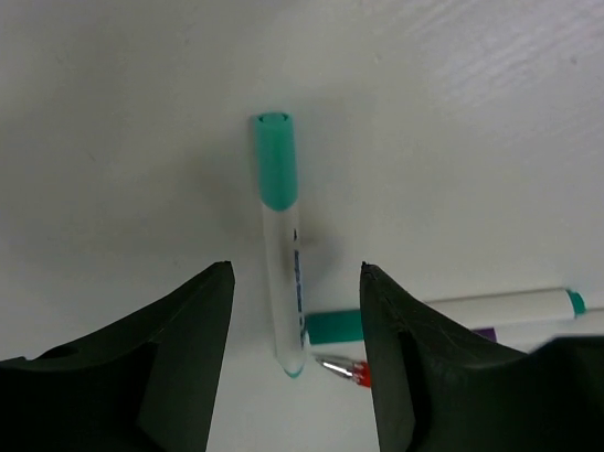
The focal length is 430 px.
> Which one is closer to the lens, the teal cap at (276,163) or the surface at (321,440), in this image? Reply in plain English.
Between the teal cap at (276,163) and the surface at (321,440), the one that comes first in depth is the teal cap at (276,163).
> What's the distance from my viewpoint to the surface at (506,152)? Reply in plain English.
Seen from the camera, the surface at (506,152) lies at a depth of 15.1cm.
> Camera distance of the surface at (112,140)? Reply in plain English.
Looking through the camera, the surface at (112,140) is about 14.0cm away.
